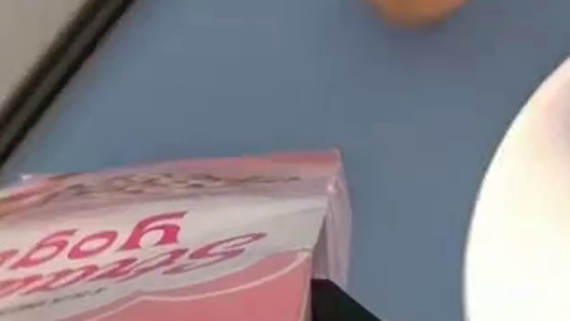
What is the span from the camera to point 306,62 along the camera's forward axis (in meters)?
0.418

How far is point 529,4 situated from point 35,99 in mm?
349

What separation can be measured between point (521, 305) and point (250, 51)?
0.250 m

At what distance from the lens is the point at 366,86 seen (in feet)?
1.358

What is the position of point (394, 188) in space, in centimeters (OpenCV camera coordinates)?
(7.3, 2.0, 40.5)

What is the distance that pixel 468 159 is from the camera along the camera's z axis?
404mm

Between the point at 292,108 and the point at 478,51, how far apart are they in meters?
0.129

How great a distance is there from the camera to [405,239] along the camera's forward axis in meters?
0.402

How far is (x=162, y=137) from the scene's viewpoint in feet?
1.364

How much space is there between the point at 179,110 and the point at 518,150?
23.1 centimetres

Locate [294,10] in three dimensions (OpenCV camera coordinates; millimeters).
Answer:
(5, -103, 422)

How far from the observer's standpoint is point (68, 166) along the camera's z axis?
0.414 meters

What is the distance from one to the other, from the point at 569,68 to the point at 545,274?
13.6 centimetres

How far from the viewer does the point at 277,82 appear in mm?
418

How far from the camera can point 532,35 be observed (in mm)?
409

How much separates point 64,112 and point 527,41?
0.322 m

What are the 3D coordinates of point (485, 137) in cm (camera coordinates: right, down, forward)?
(13.3, -1.4, 40.5)

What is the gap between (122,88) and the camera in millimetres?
421
